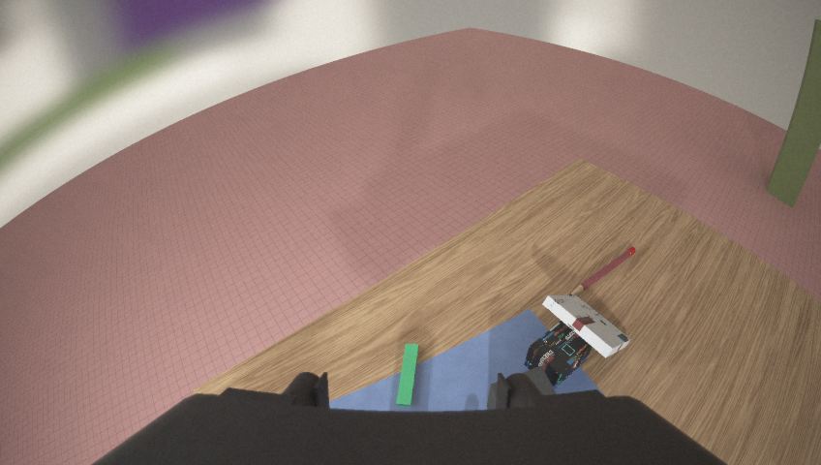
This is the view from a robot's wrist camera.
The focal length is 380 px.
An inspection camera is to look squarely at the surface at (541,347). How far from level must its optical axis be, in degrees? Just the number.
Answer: 90
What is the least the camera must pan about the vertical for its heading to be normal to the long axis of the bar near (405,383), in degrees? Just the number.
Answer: 83
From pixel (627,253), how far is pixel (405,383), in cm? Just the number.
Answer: 35.5
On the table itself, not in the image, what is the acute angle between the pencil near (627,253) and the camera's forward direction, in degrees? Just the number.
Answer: 66
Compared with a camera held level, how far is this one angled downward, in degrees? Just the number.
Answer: 40
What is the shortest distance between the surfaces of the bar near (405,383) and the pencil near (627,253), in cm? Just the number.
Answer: 19.6
